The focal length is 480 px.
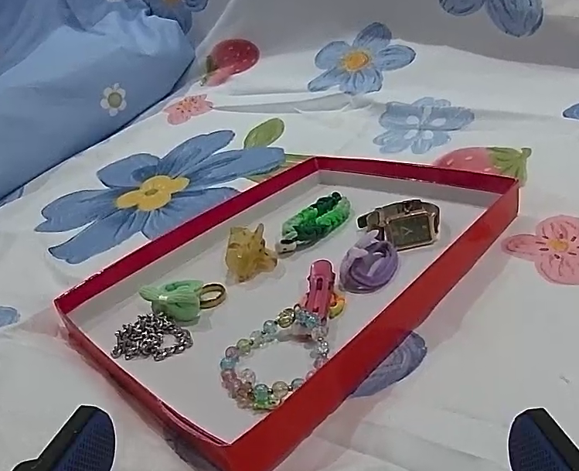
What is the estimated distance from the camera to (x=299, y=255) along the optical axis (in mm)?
352

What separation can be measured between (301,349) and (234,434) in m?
0.065

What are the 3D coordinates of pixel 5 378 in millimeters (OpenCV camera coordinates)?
(-154, 73, 215)

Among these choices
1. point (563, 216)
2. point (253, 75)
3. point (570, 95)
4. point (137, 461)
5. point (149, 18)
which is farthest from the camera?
point (149, 18)

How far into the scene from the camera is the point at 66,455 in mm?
84

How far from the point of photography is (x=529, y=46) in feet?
1.642

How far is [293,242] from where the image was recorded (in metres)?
0.359

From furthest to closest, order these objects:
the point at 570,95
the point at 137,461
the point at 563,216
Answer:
the point at 570,95 → the point at 563,216 → the point at 137,461

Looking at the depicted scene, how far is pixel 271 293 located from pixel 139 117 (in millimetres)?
550

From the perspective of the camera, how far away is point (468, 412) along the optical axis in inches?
7.33

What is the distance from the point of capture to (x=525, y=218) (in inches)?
12.87

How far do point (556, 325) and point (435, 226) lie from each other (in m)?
0.123

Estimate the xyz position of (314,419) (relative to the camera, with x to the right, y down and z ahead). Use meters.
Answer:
(0.010, 0.080, 0.196)

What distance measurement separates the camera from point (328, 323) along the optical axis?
10.63 inches

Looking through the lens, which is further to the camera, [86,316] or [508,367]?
[86,316]

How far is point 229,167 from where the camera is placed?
0.520 meters

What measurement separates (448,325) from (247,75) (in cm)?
58.3

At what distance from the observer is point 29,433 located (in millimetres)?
183

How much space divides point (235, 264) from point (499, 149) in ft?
0.878

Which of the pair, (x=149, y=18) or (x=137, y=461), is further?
(x=149, y=18)

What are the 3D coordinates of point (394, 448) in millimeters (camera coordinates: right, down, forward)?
(43, 87, 178)

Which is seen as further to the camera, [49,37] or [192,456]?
[49,37]

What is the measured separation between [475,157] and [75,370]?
1.225 feet
